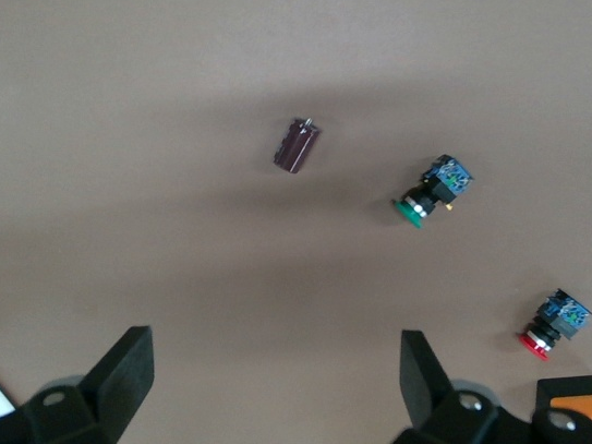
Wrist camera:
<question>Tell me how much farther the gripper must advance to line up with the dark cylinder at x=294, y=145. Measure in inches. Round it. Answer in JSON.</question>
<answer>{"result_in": 11}</answer>
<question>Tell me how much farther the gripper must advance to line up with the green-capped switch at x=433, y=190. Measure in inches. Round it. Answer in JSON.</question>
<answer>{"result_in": 11}</answer>
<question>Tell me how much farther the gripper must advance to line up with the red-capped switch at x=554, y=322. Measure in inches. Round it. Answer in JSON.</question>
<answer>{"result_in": 12}</answer>
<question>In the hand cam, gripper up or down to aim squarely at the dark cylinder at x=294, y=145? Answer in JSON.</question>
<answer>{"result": "up"}</answer>
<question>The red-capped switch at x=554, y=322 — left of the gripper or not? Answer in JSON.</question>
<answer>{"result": false}</answer>
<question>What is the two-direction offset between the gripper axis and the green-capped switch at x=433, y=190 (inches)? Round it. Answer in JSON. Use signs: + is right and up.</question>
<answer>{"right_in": 6, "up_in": 1}</answer>
